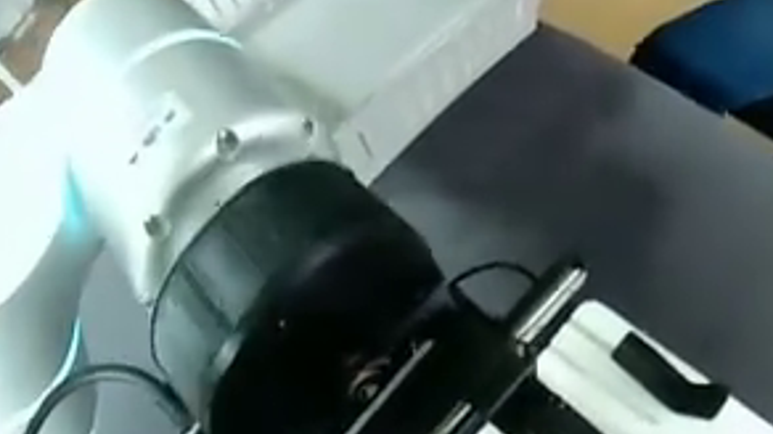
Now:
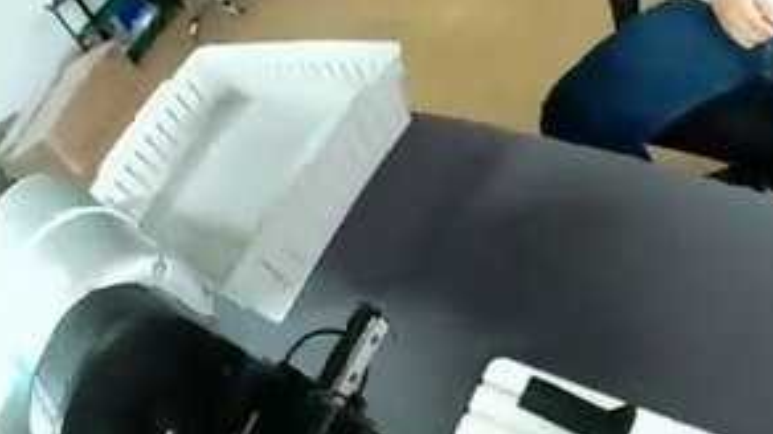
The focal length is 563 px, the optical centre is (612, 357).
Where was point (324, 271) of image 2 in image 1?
[413, 156]
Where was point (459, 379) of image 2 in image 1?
hidden
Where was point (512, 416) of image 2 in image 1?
[594, 364]
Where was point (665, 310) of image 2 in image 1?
[757, 299]
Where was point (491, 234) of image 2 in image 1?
[601, 171]
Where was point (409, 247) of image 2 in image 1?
[512, 158]
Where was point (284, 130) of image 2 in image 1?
out of view
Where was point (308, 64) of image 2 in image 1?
out of view
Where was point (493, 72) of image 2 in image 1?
out of view
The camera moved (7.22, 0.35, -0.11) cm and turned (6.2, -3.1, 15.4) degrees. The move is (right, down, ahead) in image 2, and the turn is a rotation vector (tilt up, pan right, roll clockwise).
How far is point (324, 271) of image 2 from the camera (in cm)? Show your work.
Same point in image 1: (413, 156)
Lens distortion: too large to triangulate
Depth by eye ≈ 39.8 cm
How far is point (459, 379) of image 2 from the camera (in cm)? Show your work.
Same point in image 1: hidden, so can't triangulate
Depth by eye ≈ 35.4 cm
